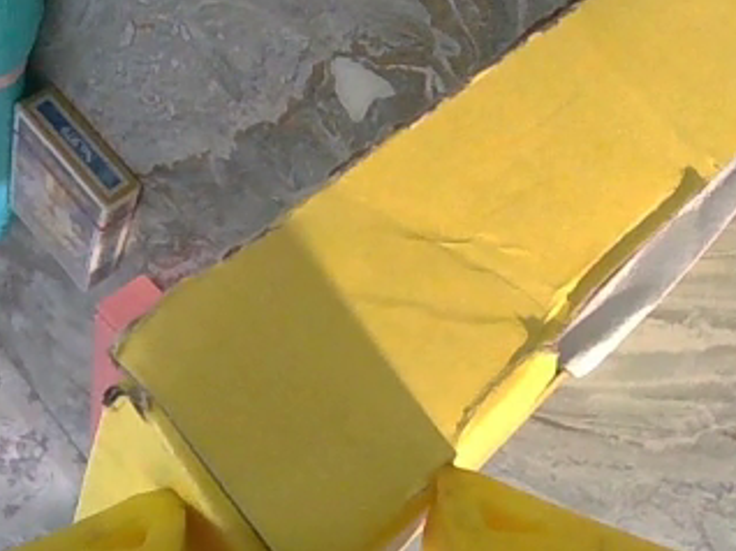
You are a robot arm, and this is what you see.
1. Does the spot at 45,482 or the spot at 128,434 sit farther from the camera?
spot at 45,482
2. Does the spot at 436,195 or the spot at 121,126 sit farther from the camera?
spot at 121,126
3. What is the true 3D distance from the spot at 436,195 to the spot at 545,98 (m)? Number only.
0.023
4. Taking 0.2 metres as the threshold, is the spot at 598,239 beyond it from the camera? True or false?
False.
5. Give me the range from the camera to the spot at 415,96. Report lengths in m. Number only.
0.230
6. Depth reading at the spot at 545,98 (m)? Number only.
0.115
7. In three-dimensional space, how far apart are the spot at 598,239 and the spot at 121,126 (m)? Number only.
0.271
